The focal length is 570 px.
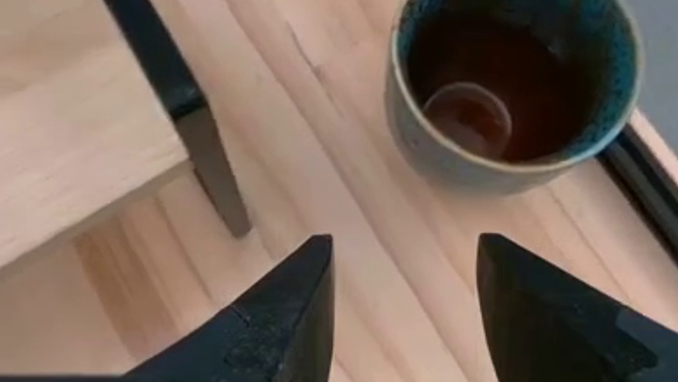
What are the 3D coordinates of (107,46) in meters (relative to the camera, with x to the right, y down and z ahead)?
(-0.076, -0.048, 0.188)

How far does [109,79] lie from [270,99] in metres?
0.15

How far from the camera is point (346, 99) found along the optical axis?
0.34 m

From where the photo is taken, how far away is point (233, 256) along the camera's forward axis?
31.8 centimetres

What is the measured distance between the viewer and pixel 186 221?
322 millimetres

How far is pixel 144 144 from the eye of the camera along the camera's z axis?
0.18 m

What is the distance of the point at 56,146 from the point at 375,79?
198 millimetres

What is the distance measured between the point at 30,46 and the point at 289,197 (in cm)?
16.3

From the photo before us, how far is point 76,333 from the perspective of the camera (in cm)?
31.1

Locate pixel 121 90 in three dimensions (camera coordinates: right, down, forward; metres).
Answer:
(-0.070, -0.033, 0.185)

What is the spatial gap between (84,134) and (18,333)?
183 mm

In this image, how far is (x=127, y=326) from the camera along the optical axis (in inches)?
12.26

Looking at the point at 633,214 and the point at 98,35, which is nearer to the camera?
the point at 98,35

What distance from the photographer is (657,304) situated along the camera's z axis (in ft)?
1.02

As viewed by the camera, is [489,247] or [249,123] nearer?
[489,247]

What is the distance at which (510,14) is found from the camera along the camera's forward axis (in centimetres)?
26.2

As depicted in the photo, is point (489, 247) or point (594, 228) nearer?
point (489, 247)

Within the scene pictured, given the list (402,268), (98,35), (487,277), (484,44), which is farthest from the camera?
(402,268)

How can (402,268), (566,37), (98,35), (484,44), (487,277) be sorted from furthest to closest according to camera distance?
(402,268) → (484,44) → (566,37) → (98,35) → (487,277)

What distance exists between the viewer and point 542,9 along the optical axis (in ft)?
0.82

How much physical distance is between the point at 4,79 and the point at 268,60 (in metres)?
0.17

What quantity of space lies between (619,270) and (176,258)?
0.24 metres

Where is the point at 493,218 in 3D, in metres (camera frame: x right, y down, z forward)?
(0.087, 0.015, 0.320)
